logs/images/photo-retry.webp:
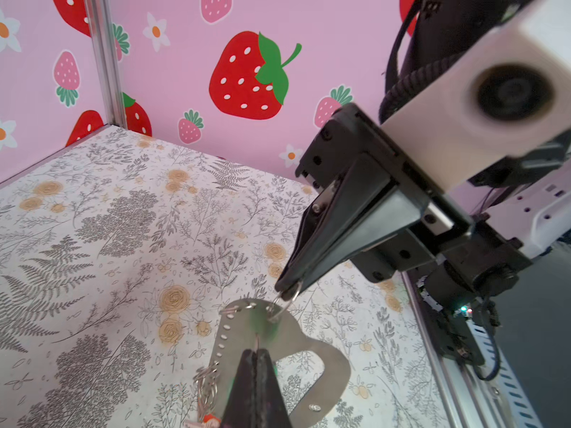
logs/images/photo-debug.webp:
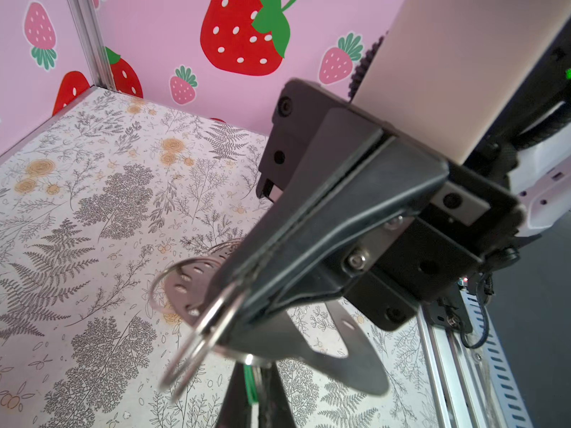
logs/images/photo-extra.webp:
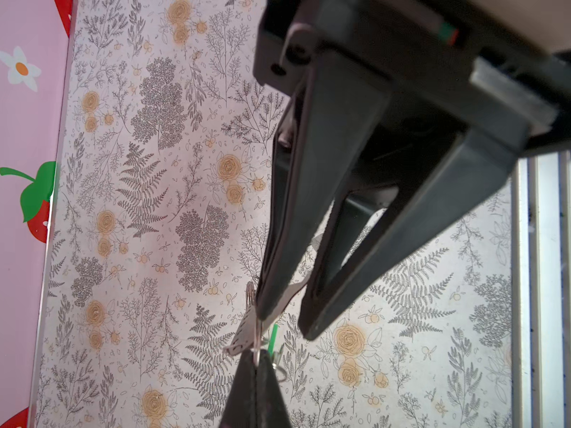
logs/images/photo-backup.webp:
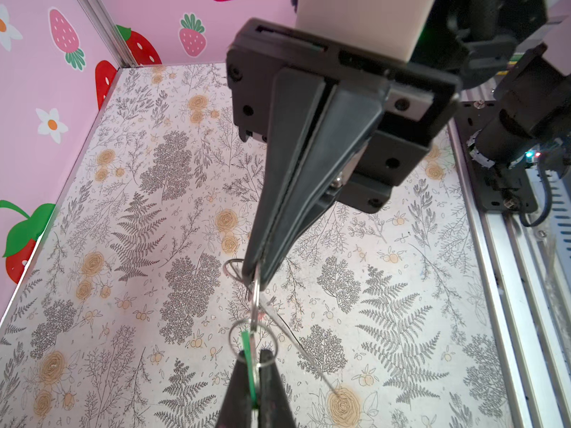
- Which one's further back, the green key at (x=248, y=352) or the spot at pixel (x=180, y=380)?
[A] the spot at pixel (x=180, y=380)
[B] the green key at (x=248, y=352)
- A
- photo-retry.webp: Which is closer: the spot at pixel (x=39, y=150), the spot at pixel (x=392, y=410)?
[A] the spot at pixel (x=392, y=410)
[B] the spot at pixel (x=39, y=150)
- A
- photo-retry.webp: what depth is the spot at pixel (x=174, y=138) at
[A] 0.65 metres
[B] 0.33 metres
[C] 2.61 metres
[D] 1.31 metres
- A
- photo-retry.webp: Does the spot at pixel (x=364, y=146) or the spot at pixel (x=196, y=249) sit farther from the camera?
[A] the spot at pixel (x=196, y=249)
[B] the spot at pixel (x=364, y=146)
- A
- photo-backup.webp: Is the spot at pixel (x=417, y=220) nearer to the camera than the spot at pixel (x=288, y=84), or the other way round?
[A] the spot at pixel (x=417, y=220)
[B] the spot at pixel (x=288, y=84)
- B
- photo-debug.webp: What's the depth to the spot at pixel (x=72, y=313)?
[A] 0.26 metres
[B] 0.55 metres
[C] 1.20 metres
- A
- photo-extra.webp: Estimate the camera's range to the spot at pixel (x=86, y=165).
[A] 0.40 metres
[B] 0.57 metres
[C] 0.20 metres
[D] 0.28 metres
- A
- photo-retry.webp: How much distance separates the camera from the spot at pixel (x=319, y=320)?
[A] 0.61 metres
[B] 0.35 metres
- B
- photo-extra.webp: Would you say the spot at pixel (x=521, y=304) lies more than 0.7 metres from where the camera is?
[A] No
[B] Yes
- A
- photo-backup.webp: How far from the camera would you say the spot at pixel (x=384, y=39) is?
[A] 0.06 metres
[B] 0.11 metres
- B
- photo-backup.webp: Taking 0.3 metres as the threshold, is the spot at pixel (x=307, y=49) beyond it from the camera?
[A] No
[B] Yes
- A
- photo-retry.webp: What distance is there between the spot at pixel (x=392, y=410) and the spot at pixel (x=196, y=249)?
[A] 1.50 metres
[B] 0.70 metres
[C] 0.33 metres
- C
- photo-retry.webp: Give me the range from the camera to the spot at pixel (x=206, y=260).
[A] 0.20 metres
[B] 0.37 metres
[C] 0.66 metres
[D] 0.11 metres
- B
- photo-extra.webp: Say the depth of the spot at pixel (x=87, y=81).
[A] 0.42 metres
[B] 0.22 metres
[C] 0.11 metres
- A
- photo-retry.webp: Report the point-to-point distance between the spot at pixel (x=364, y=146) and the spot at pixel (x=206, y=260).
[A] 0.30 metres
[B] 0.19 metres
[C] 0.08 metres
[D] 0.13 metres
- A
